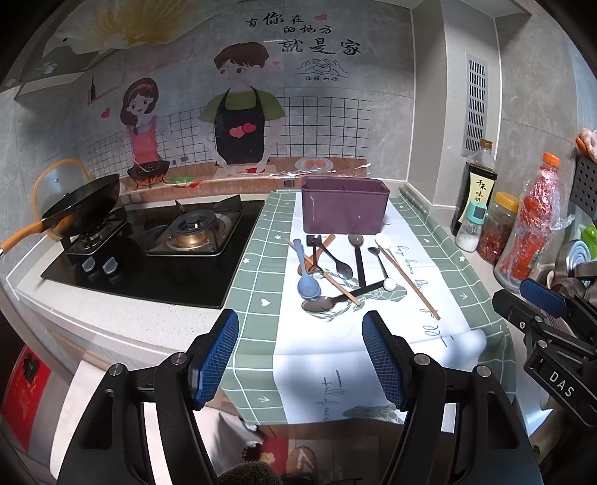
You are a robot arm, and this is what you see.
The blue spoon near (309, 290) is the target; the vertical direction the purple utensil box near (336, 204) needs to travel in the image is down.
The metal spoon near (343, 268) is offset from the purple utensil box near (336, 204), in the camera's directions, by 0.1 cm to the right, 12.9 cm down and 6.2 cm back.
